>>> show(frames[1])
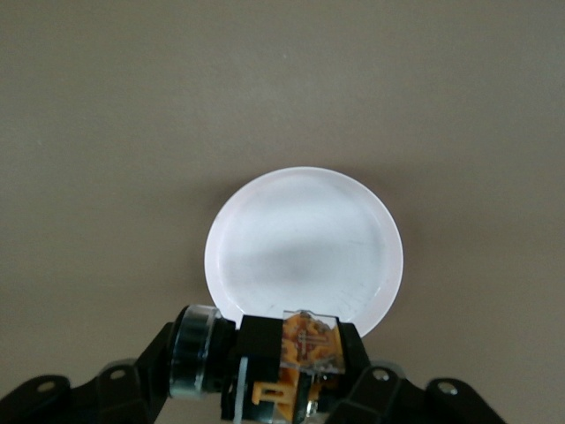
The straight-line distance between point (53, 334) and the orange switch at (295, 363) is 351 mm.
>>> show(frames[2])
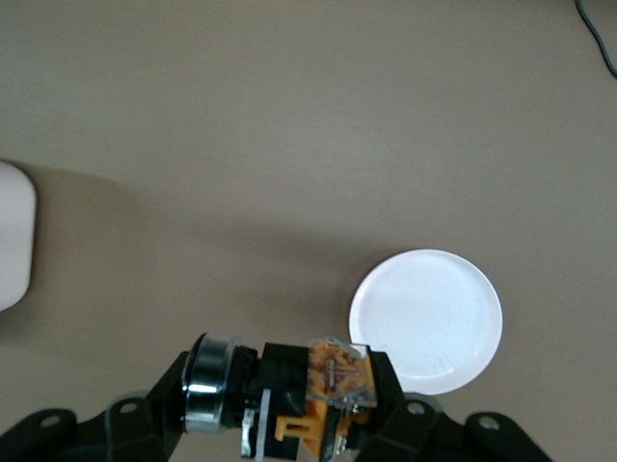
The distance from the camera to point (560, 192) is 448 mm.
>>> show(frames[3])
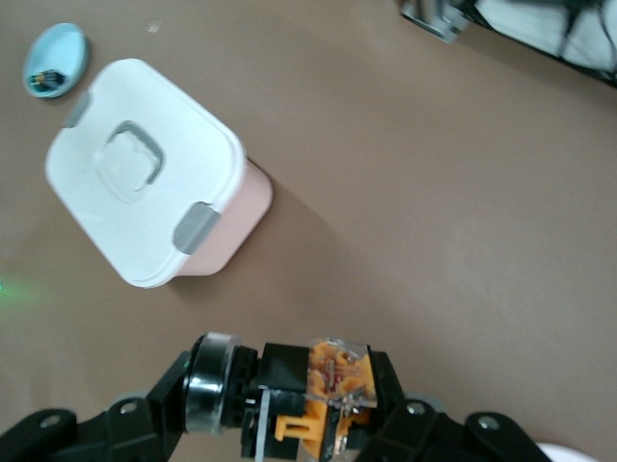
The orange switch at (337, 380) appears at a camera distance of 127 mm.
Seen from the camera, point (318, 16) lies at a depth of 640 mm.
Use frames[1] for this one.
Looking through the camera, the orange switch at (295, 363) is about 119 mm away.
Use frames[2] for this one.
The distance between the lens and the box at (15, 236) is 460 mm.
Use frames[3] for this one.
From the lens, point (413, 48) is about 564 mm away.
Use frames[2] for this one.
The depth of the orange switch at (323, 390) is 121 mm.
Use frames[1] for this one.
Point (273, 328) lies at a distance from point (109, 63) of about 290 mm.
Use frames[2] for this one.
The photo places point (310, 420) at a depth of 119 mm.
